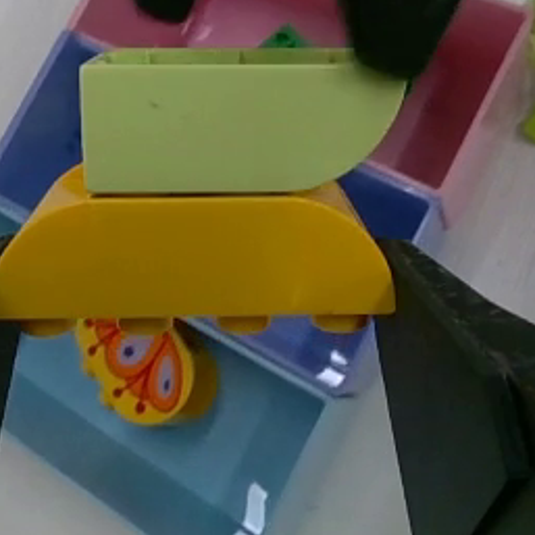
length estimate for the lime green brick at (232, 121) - 45 mm
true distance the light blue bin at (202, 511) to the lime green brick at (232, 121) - 252 mm
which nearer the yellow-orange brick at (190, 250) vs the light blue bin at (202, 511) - the yellow-orange brick
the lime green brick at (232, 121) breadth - 22 mm
